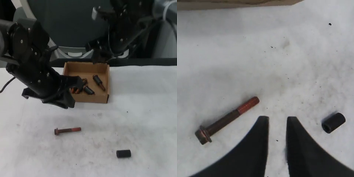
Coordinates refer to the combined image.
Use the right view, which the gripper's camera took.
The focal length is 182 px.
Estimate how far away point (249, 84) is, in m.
0.211
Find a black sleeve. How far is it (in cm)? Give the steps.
Location: (333, 122)
Edges: (323, 129), (343, 115)
Apparent span = sqrt((343 - 323)^2 + (129 - 115)^2) = 24 px
True span ≈ 3.8 cm
Depth = focal length * true span / apparent span = 182 * 3.8 / 24 = 28.8 cm
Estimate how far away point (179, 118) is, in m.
0.179
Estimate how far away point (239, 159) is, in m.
0.069
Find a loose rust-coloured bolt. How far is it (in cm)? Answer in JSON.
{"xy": [228, 119], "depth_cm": 18.7}
